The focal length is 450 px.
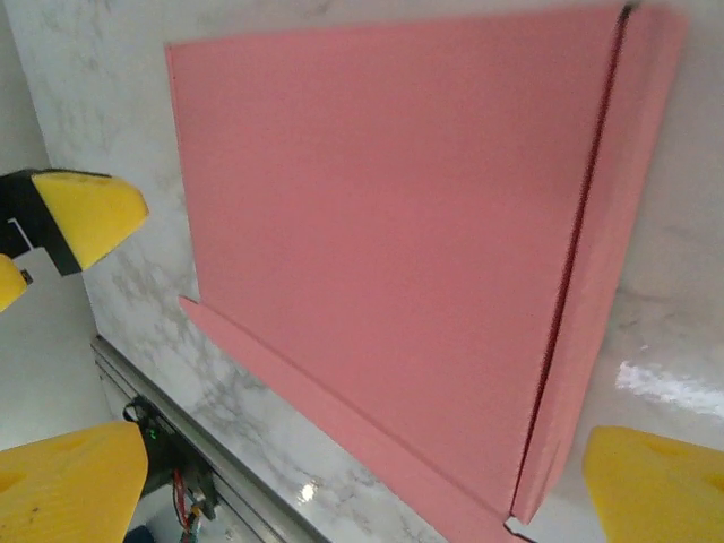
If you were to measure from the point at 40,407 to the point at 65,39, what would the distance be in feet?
1.82

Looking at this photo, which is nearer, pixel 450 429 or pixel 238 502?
pixel 450 429

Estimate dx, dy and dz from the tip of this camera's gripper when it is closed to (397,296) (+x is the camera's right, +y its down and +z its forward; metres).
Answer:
(0.010, -0.030, 0.039)

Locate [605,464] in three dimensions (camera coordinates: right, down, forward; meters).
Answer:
(0.048, 0.037, 0.086)

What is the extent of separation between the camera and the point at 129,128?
1.121ft

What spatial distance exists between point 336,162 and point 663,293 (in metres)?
0.10

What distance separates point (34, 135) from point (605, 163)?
0.75 metres

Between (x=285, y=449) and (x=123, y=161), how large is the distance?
26.9 centimetres

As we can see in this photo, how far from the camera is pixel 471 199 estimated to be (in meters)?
0.10

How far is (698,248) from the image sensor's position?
0.338ft

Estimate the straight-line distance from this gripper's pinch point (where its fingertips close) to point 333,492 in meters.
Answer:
0.20

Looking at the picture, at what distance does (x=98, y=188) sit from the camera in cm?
24.3

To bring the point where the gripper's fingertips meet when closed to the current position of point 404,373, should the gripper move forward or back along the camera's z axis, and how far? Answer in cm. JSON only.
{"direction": "forward", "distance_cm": 4.5}

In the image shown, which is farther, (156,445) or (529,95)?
(156,445)

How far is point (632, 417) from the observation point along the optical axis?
125 mm

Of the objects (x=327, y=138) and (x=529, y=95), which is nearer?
(x=529, y=95)

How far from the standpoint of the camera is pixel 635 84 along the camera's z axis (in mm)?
82

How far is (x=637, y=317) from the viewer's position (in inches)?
4.58

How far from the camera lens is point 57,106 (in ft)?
1.56

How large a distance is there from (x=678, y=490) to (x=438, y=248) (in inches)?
2.69

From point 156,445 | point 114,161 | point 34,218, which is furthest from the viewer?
point 156,445

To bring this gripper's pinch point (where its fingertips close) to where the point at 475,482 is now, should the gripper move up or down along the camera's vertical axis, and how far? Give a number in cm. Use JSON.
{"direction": "down", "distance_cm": 2.4}

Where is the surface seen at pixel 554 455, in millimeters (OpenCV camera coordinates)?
(56, 52, 127)

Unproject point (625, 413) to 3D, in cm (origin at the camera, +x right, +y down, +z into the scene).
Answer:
(7.5, 3.9, 12.6)

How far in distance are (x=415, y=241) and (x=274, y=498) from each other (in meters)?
0.30

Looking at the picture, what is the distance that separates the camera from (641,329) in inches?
4.59

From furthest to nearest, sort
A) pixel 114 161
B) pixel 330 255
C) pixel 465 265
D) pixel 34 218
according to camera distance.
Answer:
1. pixel 114 161
2. pixel 34 218
3. pixel 330 255
4. pixel 465 265
